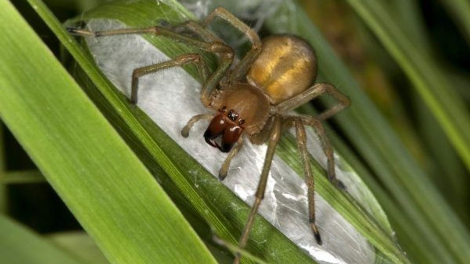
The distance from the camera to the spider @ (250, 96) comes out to 0.096m.
